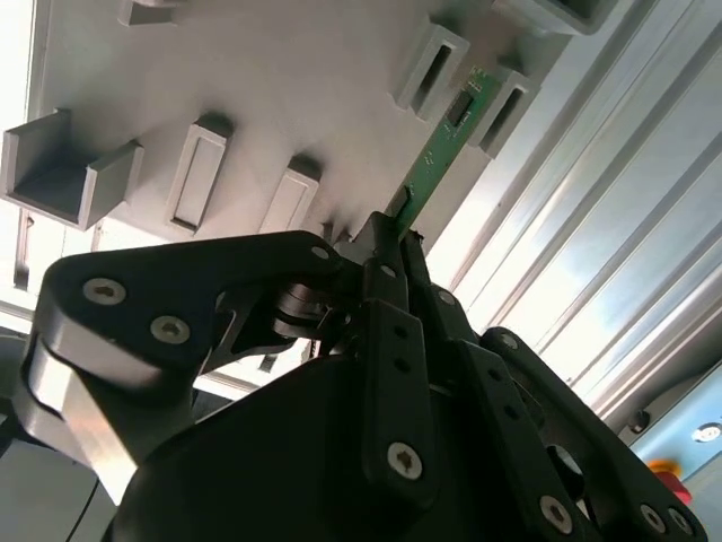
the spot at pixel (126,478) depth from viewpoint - 6.5 cm
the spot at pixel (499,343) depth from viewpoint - 12.0 cm
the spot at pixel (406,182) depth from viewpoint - 16.5 cm
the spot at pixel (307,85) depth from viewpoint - 20.6 cm
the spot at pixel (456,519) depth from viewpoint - 6.8 cm
